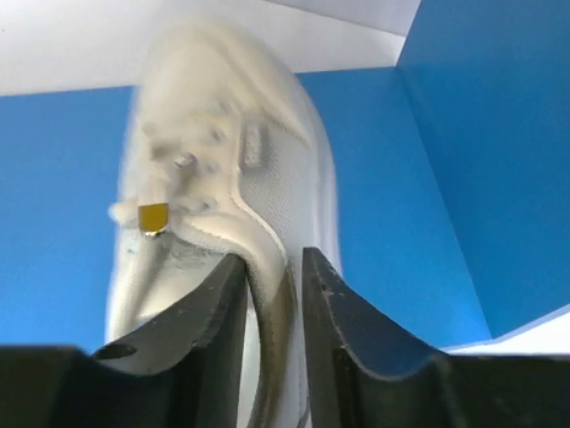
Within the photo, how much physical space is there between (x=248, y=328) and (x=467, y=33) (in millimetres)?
199

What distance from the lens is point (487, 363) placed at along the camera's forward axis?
0.034m

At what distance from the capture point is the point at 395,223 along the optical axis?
0.288 meters

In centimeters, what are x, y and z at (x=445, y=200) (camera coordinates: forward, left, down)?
(29.5, -9.9, -0.8)

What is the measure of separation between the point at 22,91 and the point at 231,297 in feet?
0.943

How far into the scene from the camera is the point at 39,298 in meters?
0.254

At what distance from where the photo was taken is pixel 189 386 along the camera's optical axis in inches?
2.49

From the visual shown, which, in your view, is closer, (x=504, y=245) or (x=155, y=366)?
(x=155, y=366)

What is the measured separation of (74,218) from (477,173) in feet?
0.742

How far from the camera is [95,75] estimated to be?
333 mm

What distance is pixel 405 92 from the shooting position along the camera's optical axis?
333mm

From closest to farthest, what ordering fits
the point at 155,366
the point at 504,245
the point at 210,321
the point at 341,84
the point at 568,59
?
the point at 155,366 → the point at 210,321 → the point at 568,59 → the point at 504,245 → the point at 341,84

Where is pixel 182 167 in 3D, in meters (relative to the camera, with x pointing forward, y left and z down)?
(0.153, 0.033, -0.015)

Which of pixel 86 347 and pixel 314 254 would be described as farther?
pixel 86 347

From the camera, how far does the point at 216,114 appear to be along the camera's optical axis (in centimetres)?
16.8

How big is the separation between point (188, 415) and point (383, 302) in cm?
21.5

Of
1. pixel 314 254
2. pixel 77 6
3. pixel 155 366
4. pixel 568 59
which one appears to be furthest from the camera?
pixel 77 6

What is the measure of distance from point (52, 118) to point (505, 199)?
27.2 cm

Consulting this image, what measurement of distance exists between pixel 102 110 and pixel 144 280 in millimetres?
198

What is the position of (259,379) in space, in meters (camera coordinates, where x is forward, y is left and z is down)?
(0.136, 0.007, 0.046)

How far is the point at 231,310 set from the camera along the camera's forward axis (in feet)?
0.350

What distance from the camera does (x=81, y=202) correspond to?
0.280m

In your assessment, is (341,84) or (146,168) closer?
(146,168)
